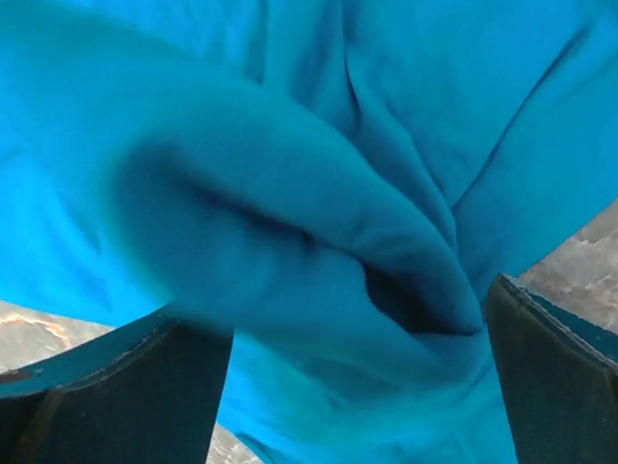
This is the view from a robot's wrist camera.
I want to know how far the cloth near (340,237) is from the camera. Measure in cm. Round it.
14 cm from the camera.
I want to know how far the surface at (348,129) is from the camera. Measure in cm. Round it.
21 cm from the camera.
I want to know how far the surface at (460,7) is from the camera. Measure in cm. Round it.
19 cm from the camera.
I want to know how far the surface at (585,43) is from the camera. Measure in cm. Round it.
18 cm from the camera.
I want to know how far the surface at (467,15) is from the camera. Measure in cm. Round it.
19 cm from the camera.
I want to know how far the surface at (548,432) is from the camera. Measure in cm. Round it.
10 cm from the camera.
